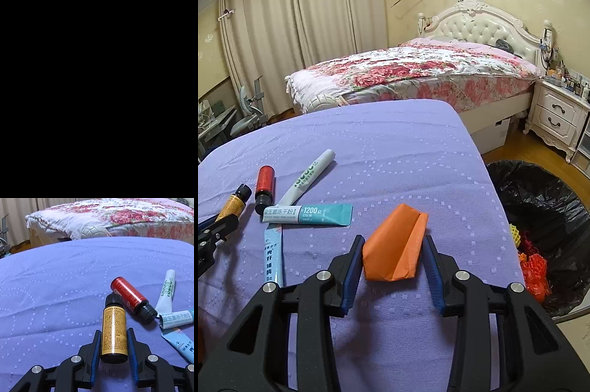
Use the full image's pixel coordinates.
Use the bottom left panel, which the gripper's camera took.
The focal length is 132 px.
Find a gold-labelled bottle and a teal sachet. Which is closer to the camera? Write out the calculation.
Gold-labelled bottle: at (113, 333), depth ≈ 10.7 cm
Teal sachet: at (187, 317), depth ≈ 14.4 cm
Compare the depths: 10.7 < 14.4
Closer: gold-labelled bottle
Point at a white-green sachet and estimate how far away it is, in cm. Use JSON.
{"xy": [165, 290], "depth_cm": 17.6}
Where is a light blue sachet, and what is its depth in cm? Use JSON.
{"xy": [193, 354], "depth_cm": 11.2}
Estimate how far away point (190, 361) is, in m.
0.113
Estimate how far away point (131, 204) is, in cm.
100.9
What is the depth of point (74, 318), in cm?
15.6
